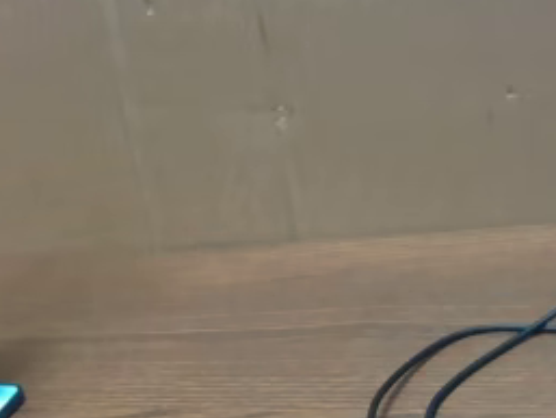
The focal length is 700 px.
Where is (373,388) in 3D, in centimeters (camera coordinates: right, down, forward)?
(5.8, 11.0, 42.2)

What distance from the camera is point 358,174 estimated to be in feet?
2.040

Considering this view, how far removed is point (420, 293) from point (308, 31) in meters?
0.234

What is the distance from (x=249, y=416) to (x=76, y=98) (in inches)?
14.85

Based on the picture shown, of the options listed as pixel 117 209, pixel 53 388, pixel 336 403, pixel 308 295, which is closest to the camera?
pixel 336 403

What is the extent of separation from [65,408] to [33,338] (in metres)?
0.119

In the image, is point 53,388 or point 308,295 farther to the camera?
point 308,295

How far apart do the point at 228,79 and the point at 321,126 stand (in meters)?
0.091

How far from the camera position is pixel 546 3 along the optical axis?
21.26 inches

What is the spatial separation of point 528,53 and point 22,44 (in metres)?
0.443

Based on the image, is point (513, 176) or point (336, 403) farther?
point (513, 176)

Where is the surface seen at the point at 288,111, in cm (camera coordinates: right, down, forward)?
(0.9, -8.3, 61.8)

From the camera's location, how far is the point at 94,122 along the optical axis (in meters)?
0.667

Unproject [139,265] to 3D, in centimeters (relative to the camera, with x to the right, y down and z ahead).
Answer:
(-13.3, 5.5, 66.9)

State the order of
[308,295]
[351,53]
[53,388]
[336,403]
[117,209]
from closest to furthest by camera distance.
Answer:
[336,403]
[53,388]
[308,295]
[351,53]
[117,209]

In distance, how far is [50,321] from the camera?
1.919 feet

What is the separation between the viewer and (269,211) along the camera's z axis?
0.656 metres

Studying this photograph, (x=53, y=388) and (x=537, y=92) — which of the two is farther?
(x=537, y=92)

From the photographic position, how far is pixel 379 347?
46.3cm

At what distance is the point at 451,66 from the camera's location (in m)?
0.572

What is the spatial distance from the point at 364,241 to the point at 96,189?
26.9 centimetres

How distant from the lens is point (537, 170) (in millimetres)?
582

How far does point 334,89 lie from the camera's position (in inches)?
23.72
